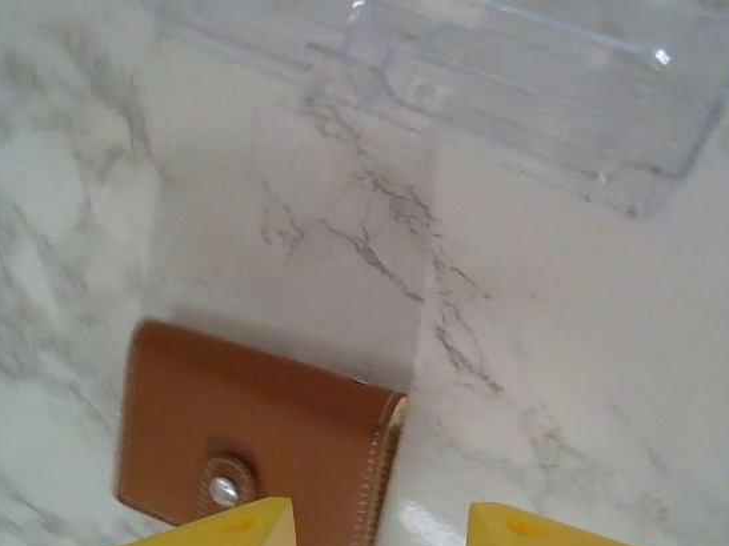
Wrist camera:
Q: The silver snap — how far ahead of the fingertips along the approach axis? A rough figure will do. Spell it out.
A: Seven centimetres
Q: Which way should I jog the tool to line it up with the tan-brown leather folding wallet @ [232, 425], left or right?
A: Left
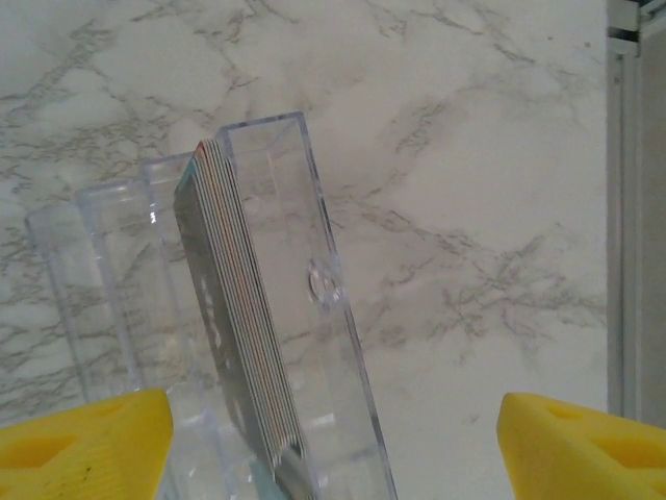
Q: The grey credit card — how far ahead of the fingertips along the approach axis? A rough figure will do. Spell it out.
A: Three centimetres
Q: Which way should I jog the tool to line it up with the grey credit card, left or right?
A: Left
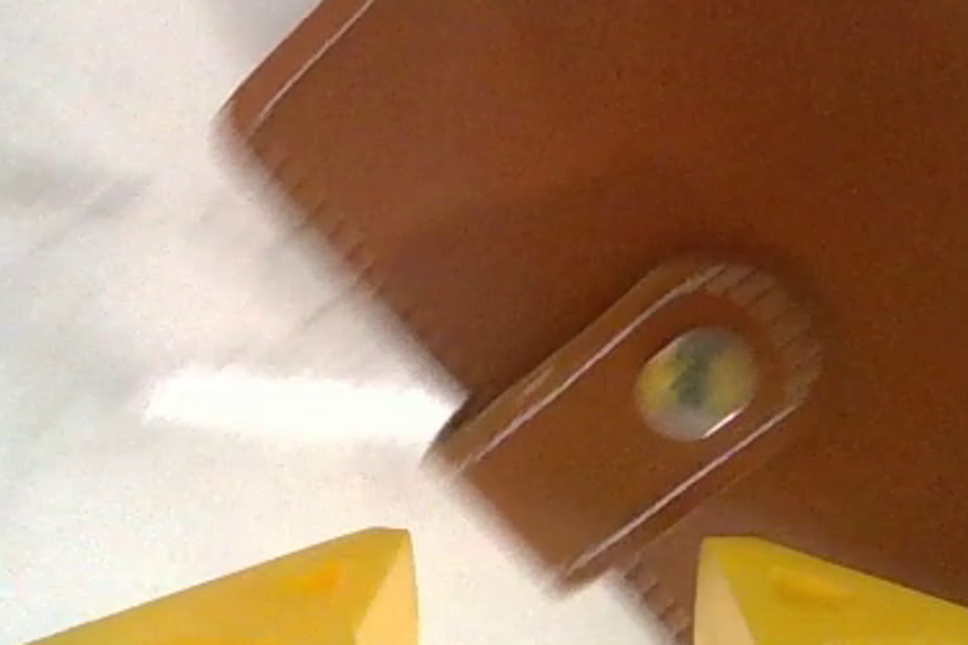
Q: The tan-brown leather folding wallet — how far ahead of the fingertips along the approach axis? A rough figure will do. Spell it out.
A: Two centimetres
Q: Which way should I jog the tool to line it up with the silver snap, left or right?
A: Right
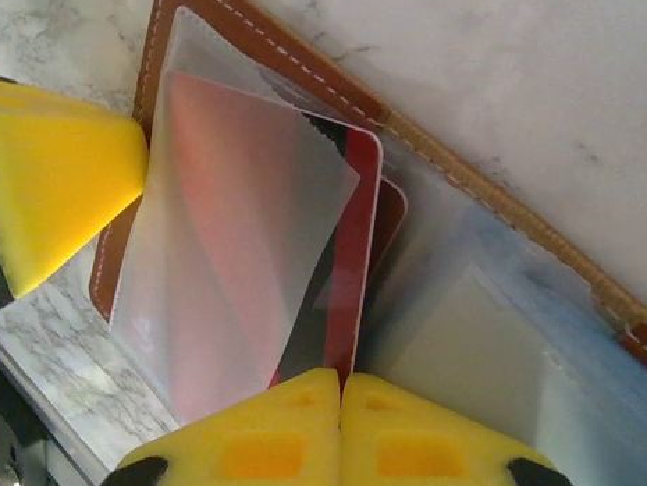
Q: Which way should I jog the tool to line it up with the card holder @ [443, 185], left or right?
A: Right
